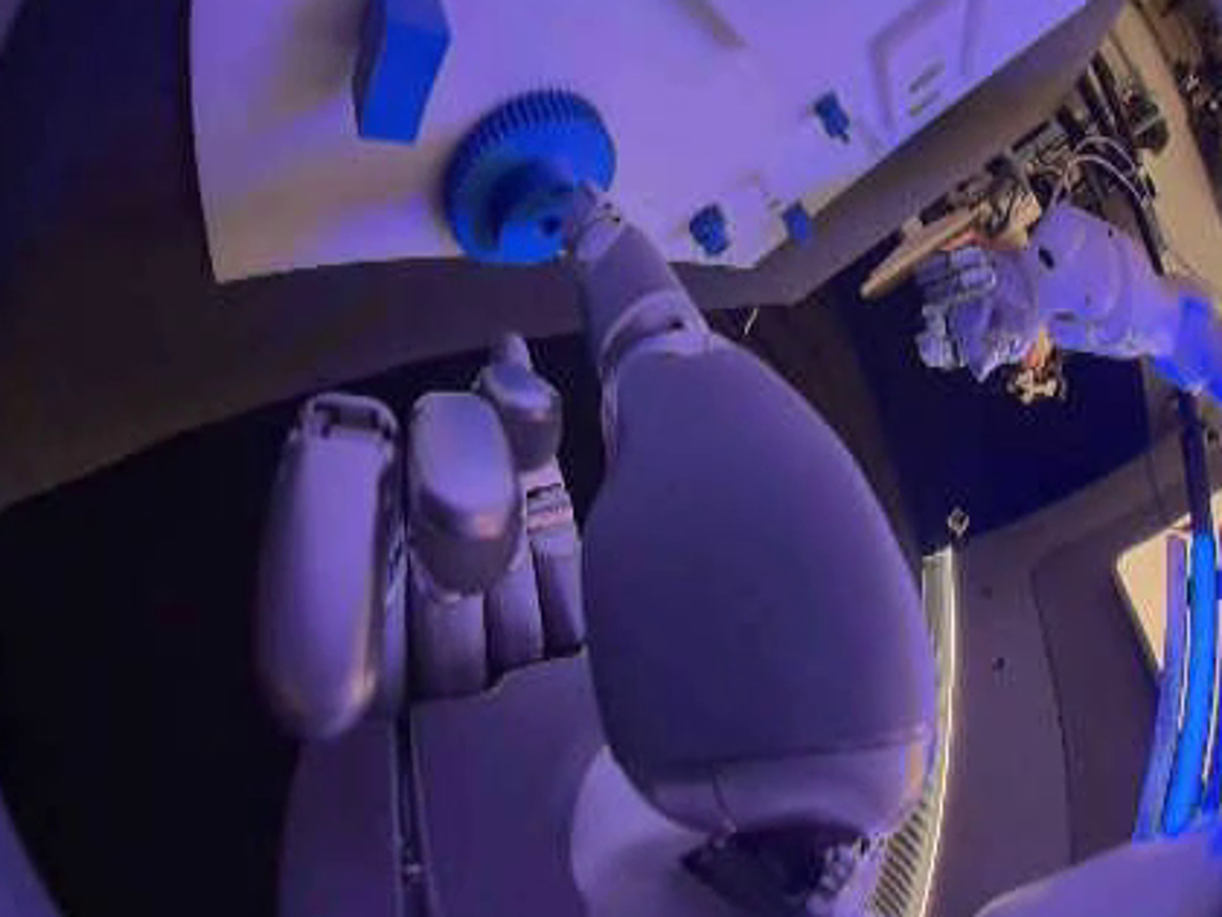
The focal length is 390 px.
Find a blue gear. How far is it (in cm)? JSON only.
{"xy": [516, 179], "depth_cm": 11.1}
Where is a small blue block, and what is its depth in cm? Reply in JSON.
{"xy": [402, 39], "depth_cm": 4.8}
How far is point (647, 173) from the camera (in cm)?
16.0
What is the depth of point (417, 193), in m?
0.109
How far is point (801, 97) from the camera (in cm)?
15.1
